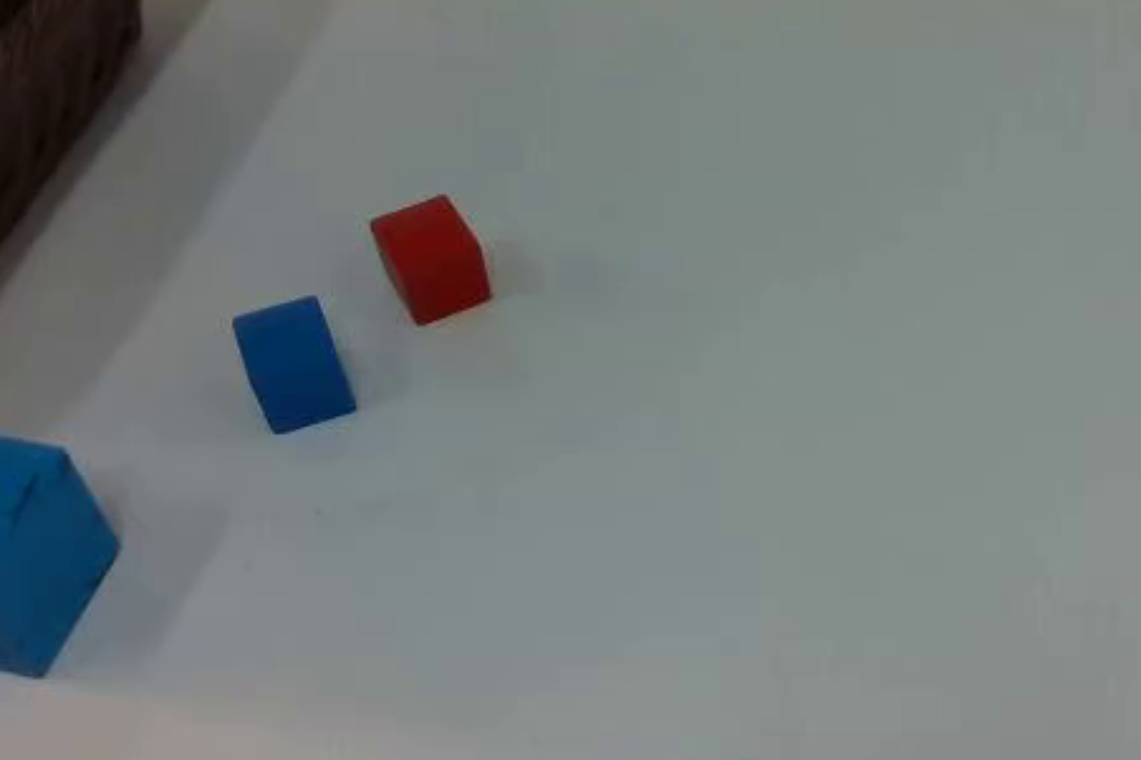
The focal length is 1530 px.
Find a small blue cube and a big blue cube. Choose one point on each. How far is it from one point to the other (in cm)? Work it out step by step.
Small blue cube: pixel (294, 362), depth ≈ 49.5 cm
Big blue cube: pixel (13, 556), depth ≈ 43.0 cm
Difference in the image plane ≈ 8.2 cm
Depth difference = 49.5 − 43.0 = 6.5 cm
Distance = √(difference in the image plane² + depth difference²) = √(8.2² + 6.5²) = 10.5 cm
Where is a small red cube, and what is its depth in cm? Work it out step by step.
Pixel: (432, 261)
Edges: (411, 205), (457, 314)
Size in the image = √((457 − 411)² + (314 − 205)²) = 118 px
Real size ≈ 4.1 cm
Distance from the camera = focal length × real size ÷ size in the image = 1530 × 4.1 ÷ 118 = 53.2 cm
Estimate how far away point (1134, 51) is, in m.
0.636
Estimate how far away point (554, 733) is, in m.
0.437
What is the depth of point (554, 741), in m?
0.436
